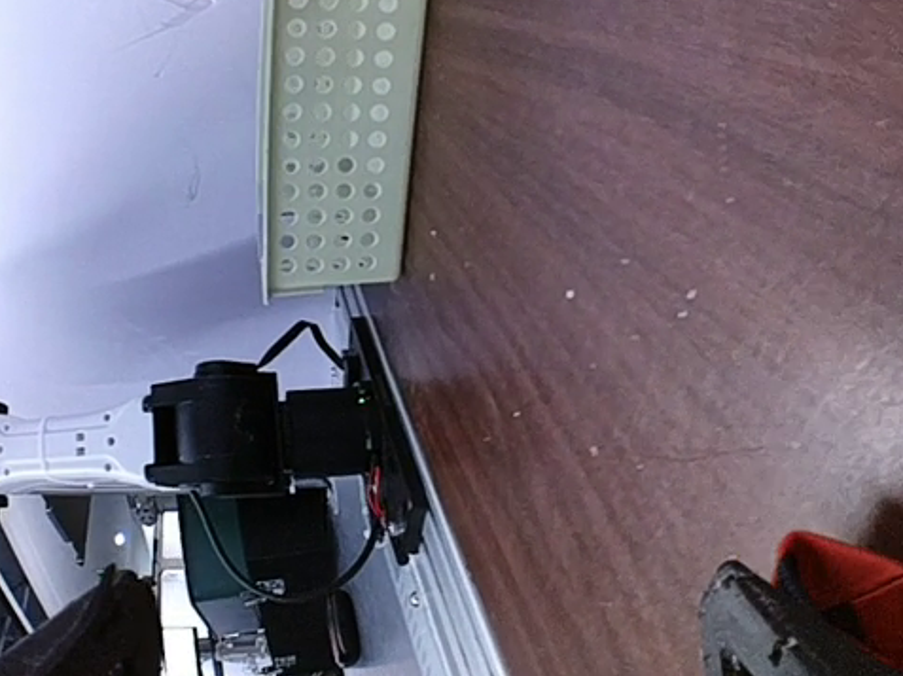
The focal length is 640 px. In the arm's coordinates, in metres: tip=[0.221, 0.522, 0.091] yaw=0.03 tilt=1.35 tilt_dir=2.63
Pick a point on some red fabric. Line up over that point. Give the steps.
Red fabric: pixel (896, 616)
Where the gripper would land: (773, 540)
Error right in the image ≈ 0.037 m
Error up in the image ≈ -0.004 m
Image right, in the arm's axes = (cos(yaw), sin(yaw)) = (cos(0.03), sin(0.03)) = (1.000, 0.030)
Image up, in the arm's axes = (-sin(yaw), cos(yaw)) = (-0.030, 1.000)
Move = error right · image right + error up · image up = 0.037 · (1.000, 0.030) + (-0.004) · (-0.030, 1.000) = (0.037, -0.003) m
Target = tip + move = (0.221, 0.522) + (0.037, -0.003) = (0.258, 0.519) m
Distance to move = √(0.037² + (-0.003)²) = 0.037 m
Lined up to begin with (within 0.02 m)? 0.037 ≥ 0.02, so no
